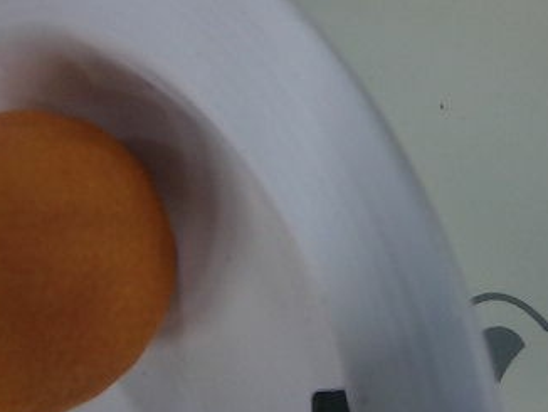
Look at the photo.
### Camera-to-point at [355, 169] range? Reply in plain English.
The camera is 11.5cm from the point at [355, 169].

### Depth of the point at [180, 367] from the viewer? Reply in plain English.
About 20.0cm.

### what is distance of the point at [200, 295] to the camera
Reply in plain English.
Roughly 18.8cm.

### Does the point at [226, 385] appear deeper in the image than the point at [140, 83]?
Yes

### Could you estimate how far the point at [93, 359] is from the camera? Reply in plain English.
Somewhere near 16.8cm.

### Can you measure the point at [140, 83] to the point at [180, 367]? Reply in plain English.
Close to 7.9cm.

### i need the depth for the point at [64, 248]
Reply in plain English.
Maybe 16.7cm.

